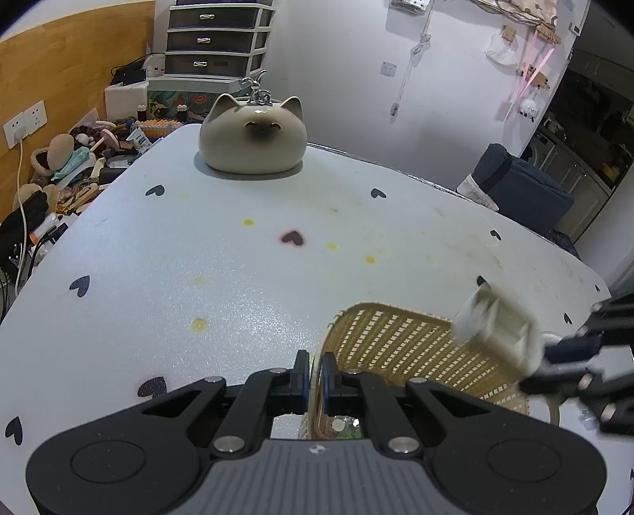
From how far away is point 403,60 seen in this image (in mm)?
837

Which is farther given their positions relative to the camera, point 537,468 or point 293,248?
point 293,248

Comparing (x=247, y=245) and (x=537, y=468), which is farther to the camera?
(x=247, y=245)

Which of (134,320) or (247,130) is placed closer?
(134,320)

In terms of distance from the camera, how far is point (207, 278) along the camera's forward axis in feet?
1.016

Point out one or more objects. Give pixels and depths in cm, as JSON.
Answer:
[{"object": "woven tan basket", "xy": [400, 345], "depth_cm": 22.1}, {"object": "dark blue chair", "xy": [519, 190], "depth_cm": 70.2}, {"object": "cat-shaped ceramic pot", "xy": [254, 137], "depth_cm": 39.0}]

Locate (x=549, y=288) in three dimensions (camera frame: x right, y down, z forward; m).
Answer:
(0.471, -0.001, 0.460)

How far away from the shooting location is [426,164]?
45.27 inches

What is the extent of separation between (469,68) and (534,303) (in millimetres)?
972

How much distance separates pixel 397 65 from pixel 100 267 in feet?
3.809

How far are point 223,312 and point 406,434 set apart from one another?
0.840ft

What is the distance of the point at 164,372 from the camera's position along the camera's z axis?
237mm

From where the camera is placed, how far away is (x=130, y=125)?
2.471ft

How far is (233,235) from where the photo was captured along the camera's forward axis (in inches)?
14.07

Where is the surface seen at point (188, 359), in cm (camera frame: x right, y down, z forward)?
(-11.8, 6.5, 25.2)

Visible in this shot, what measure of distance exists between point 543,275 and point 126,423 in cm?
67.4

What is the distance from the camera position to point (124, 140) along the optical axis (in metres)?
0.747

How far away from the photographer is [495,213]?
0.570 m
